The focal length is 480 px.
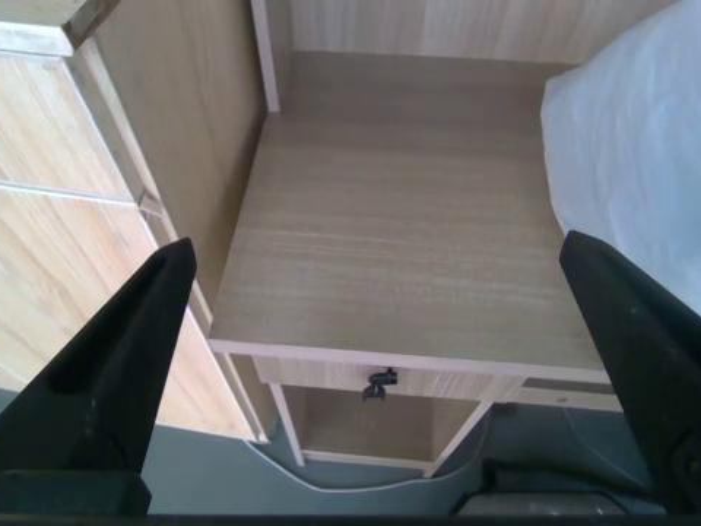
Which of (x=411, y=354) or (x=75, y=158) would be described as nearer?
(x=75, y=158)

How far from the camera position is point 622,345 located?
107 millimetres

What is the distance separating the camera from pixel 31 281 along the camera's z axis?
21.01 inches

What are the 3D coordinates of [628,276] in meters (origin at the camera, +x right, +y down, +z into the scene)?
(0.062, 0.003, 0.112)

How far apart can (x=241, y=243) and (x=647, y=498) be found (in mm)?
1055

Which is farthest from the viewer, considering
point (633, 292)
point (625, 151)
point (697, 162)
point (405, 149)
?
point (405, 149)

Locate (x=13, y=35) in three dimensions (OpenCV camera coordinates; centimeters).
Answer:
(-19.4, -13.1, 27.3)

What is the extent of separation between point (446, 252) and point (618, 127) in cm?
18.6

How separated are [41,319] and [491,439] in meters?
0.925

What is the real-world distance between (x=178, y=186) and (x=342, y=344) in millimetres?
208

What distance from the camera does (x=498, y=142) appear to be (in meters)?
0.612

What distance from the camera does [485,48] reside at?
0.695m

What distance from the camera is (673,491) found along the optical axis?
3.59 inches

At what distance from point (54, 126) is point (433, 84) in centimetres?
49.3

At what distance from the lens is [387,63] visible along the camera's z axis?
0.699 metres

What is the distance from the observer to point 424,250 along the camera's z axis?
1.668 feet

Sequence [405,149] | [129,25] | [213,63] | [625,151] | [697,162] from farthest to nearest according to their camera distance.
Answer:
[405,149], [213,63], [625,151], [697,162], [129,25]

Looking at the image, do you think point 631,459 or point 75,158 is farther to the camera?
point 631,459

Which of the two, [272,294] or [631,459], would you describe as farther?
[631,459]

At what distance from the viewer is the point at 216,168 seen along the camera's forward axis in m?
0.523

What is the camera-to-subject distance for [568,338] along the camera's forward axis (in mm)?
457

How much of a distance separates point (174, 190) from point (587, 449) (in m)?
1.070

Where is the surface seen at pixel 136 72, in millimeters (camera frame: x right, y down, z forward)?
(-155, -137, 345)
